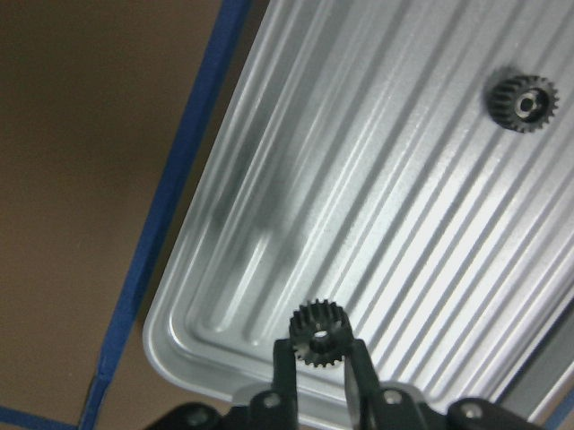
Operator: how far is it the spot at pixel [54, 153] to the spot at pixel [174, 88]
In cm, please. Round it. Number only.
Robot: 6
Operator: Which has the lower depth value, the spot at pixel [122, 68] or the spot at pixel [244, 275]?
Robot: spot at pixel [122, 68]
Operator: camera to the spot at pixel [519, 82] distance pls
In cm, please. Round it. Number only.
Robot: 16
Operator: What's the depth of the spot at pixel [54, 153] in this frame (cm)? Round it. Number only.
Robot: 17
Operator: depth check: the spot at pixel [174, 88] beyond the spot at pixel [50, 286]?
Robot: No
Operator: What depth would a depth sensor at the camera report for the spot at pixel [266, 38] (cm)? Round it. Number only.
Robot: 15
Operator: Find the distance between the spot at pixel [122, 68] and the spot at pixel [244, 275]. In cm, please. Round it. Number only.
Robot: 10
Operator: How far apart are the spot at pixel [519, 82] and the spot at pixel [266, 38] in real space, point to point (cm)? Round it. Number only.
Robot: 10
